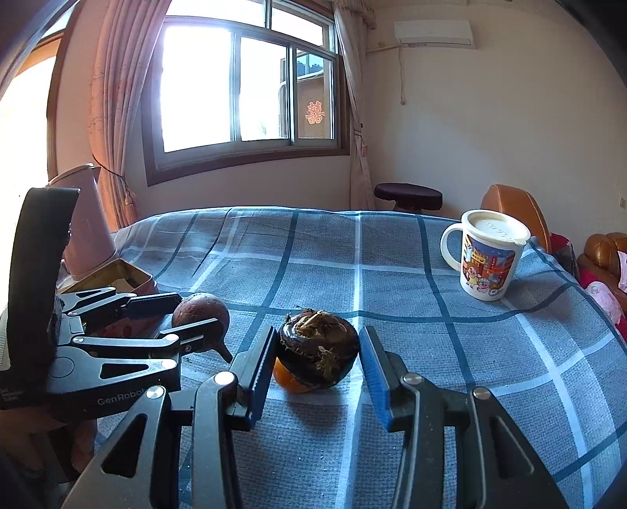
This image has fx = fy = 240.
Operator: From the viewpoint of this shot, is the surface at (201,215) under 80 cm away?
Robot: yes
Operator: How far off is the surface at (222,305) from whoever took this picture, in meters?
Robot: 0.178 m
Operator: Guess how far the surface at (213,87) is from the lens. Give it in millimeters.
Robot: 1062 mm
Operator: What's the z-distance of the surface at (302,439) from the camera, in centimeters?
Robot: 13.2 cm
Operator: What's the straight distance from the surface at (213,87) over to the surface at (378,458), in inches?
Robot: 66.9 in
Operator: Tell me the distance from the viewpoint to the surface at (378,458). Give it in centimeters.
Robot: 11.6 cm
